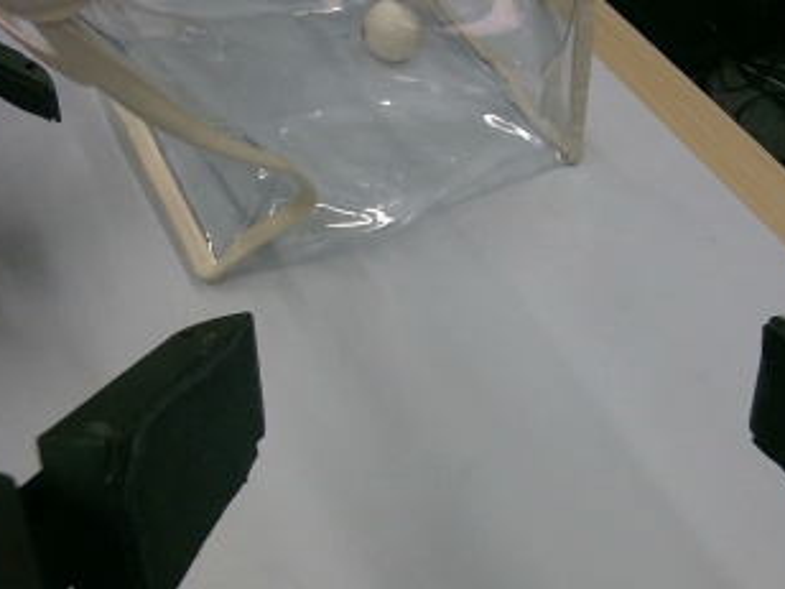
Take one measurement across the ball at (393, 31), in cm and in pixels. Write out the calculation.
Real size ≈ 4.1 cm
Edges: (363, 31), (419, 31)
Size in pixels = 419 - 363 = 56 px
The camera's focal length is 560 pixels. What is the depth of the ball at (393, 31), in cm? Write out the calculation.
Depth = focal length * real size / size in pixels = 560 * 4.1 / 56 = 41.0 cm
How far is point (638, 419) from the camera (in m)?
0.282
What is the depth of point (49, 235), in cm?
27.4
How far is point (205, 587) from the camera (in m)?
0.210
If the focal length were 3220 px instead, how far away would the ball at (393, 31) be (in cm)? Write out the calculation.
Depth = focal length * real size / size in pixels = 3220 * 4.1 / 56 = 235.7 cm
